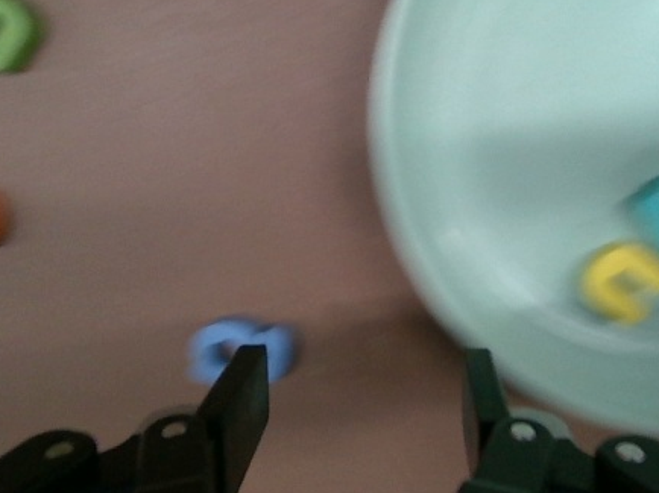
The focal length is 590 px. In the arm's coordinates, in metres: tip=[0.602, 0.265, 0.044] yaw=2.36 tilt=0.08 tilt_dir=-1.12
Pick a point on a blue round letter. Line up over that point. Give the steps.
Blue round letter: pixel (211, 354)
Going straight down, the gripper lands at: (384, 317)
Error right in the image: about -0.062 m
Error up in the image: about -0.012 m
Image right, in the arm's axes = (cos(yaw), sin(yaw)) = (cos(2.36), sin(2.36)) = (-0.710, 0.704)
Image up, in the arm's axes = (-sin(yaw), cos(yaw)) = (-0.704, -0.710)
Move = error right * image right + error up * image up = -0.062 * (-0.710, 0.704) + (-0.012) * (-0.704, -0.710) = (0.052, -0.035) m
New position = tip + move = (0.602, 0.265) + (0.052, -0.035) = (0.654, 0.230) m
Distance to move = sqrt(0.052^2 + (-0.035)^2) = 0.063 m
Lined up before the move (within 0.02 m)? 0.063 >= 0.02, so no
